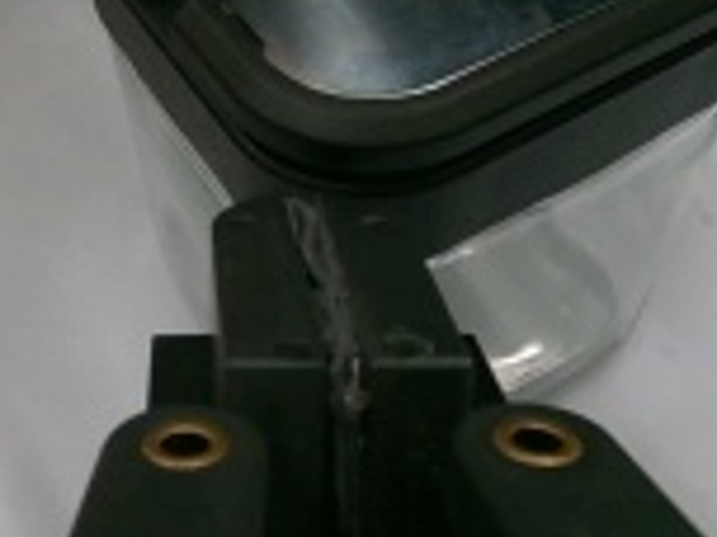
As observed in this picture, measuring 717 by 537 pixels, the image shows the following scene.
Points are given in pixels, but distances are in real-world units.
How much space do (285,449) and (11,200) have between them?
0.150 meters

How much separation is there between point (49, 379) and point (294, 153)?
0.366 ft

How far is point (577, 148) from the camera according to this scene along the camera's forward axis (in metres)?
0.120

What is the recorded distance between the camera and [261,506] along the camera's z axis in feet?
0.212

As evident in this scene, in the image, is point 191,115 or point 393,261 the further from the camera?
point 191,115

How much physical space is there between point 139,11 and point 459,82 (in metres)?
0.041

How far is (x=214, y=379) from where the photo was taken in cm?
8.3

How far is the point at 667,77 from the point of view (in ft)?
0.394

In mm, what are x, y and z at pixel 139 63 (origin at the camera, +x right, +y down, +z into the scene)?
(-29, -27, 131)

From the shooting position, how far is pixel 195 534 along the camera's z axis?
62 mm

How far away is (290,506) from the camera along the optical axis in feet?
0.258

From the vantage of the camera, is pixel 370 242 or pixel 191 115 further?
pixel 191 115

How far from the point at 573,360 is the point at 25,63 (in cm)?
13.9

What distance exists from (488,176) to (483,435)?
4.3cm

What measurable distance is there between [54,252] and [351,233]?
4.92 inches

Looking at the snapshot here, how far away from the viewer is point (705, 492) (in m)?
0.178

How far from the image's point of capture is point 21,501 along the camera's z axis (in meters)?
0.174

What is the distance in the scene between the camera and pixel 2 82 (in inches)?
8.97

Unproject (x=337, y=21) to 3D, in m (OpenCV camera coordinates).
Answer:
(-0.003, -0.027, 0.112)

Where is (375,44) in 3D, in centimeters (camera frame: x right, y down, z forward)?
(0.1, -2.4, 11.1)
